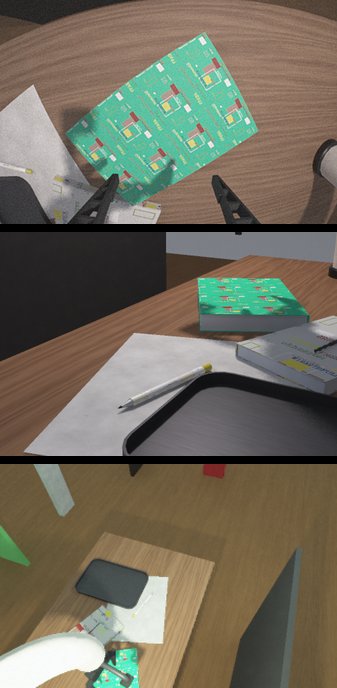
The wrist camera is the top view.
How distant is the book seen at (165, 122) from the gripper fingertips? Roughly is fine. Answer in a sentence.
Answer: From the end effector fingertips to the book seen at (165, 122) it is 11 centimeters.
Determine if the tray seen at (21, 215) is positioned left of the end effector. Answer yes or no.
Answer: Yes.
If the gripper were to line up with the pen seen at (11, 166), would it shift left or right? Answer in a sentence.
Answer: The pen seen at (11, 166) lies to the gripper's left.
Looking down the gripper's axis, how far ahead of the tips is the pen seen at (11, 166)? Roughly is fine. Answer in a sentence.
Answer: Moving straight along its axis, the tool tip reaches the level of the pen seen at (11, 166) after 11 centimeters.
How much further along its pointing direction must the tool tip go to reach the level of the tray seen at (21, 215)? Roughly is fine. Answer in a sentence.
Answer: Counting only the direction the gripper points, the tray seen at (21, 215) is ahead of the jaw tips by 11 centimeters.
